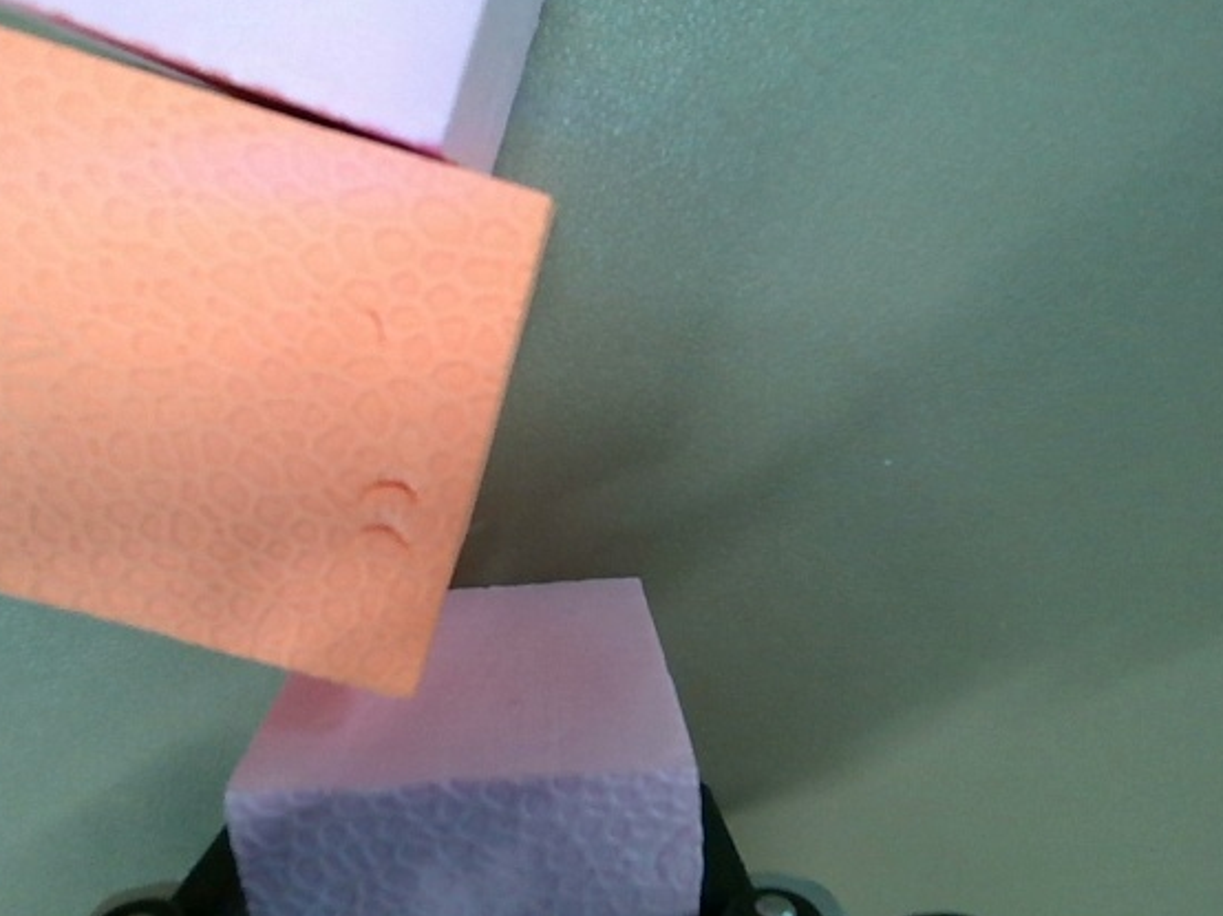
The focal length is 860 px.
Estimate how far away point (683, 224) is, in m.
0.141
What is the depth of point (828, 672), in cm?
16.5
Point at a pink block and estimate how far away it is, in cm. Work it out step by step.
Location: (475, 850)
Endpoints: (228, 809), (698, 802)
Size in pixels = sqrt((698 - 228)^2 + (809 - 802)^2) = 470 px
Real size ≈ 6.0 cm
Distance from the camera = focal length * real size / size in pixels = 860 * 6.0 / 470 = 11.0 cm
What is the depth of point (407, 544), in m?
0.095
